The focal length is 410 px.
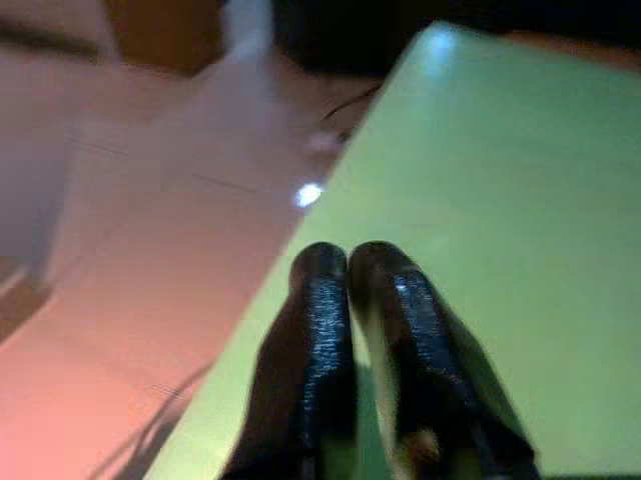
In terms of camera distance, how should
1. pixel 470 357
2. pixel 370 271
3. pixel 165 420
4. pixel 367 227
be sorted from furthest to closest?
pixel 165 420 → pixel 367 227 → pixel 370 271 → pixel 470 357

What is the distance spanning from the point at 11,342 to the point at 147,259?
28.1 cm

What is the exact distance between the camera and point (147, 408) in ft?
2.24

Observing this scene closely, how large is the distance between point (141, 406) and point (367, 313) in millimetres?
729

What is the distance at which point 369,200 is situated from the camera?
0.26m

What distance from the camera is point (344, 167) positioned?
0.932 ft

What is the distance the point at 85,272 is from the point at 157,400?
0.34 meters

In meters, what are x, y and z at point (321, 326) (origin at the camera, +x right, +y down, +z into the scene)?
(0.000, 0.014, 0.065)

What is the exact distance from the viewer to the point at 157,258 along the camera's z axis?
869mm

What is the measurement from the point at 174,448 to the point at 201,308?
2.170 feet

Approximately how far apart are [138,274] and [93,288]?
0.299 feet

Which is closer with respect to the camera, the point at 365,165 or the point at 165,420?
the point at 365,165

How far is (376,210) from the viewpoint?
0.26 m

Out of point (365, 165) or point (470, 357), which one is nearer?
point (470, 357)

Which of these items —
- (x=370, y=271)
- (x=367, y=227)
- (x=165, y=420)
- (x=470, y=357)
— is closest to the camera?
(x=470, y=357)

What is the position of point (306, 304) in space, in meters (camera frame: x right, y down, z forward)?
(-0.002, 0.011, 0.070)

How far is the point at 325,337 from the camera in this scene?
2.49 inches

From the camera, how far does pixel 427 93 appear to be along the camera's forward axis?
360mm

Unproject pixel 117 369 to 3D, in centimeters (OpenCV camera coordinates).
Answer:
(-36.5, 23.5, 72.6)

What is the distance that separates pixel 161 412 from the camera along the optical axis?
2.223 ft

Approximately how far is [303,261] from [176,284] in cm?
79.9

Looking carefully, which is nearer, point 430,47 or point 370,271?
point 370,271

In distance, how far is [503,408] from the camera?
61 millimetres
